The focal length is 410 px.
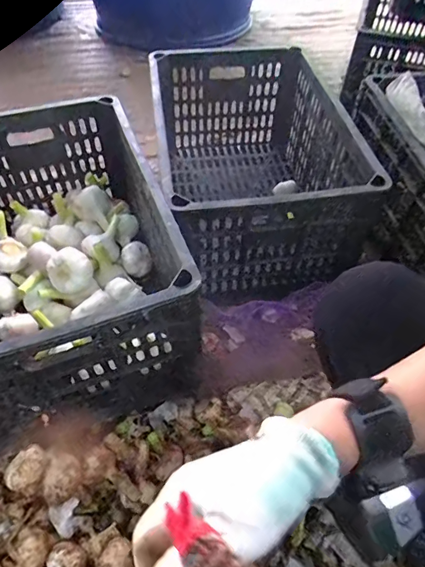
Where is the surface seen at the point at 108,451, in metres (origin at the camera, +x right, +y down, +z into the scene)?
(-0.141, 0.227, 0.556)

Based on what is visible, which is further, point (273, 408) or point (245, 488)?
point (273, 408)

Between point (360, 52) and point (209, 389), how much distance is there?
848 millimetres

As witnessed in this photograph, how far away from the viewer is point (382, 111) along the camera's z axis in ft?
2.34

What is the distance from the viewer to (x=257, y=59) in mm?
829

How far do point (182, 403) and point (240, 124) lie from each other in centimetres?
64.1

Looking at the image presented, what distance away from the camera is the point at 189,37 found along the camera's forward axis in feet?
5.01

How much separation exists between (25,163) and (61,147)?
0.07 m

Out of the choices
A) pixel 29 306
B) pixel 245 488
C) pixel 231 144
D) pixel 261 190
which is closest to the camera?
pixel 245 488

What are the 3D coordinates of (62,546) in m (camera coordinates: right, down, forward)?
(-0.179, 0.314, 0.492)

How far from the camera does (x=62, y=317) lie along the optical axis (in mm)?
600

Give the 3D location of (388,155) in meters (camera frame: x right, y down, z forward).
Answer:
(0.302, -0.219, 0.706)

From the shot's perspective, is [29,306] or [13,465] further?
[29,306]

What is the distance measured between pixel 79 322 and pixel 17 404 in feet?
0.52

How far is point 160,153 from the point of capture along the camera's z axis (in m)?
0.58

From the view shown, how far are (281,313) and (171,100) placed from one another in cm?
51.2

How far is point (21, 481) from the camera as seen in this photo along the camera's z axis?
1.635ft

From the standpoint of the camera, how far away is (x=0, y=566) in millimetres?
473

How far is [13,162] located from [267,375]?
57.5cm

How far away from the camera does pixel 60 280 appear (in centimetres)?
59.6

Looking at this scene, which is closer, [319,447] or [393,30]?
[319,447]

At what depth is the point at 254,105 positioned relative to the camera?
923 millimetres

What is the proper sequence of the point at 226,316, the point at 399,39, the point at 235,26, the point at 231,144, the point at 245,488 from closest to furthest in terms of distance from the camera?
the point at 245,488 < the point at 226,316 < the point at 231,144 < the point at 399,39 < the point at 235,26
